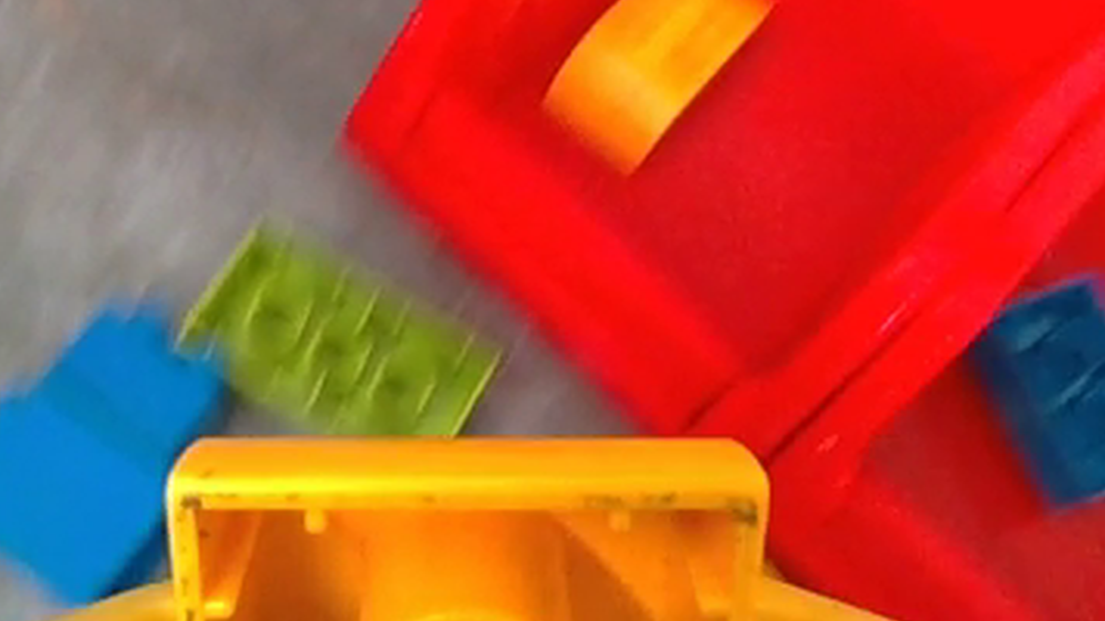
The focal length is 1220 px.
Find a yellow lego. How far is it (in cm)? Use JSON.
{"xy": [653, 48], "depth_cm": 31.6}
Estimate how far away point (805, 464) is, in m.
0.241
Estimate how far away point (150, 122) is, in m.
0.311
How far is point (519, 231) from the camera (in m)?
0.268
